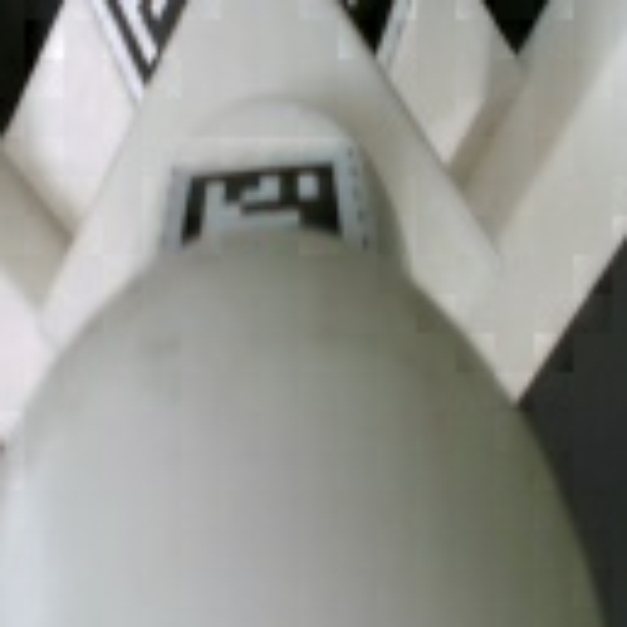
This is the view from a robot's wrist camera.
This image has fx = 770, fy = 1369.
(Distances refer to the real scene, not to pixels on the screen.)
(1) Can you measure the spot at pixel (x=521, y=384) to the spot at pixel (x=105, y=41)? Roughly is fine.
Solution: 101 mm
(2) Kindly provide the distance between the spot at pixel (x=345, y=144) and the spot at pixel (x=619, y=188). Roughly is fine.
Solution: 82 mm
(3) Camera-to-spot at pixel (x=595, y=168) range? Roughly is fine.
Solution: 164 mm
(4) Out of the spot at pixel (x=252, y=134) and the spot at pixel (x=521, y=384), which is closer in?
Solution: The spot at pixel (x=252, y=134)
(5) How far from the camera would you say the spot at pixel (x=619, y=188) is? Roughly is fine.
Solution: 166 mm
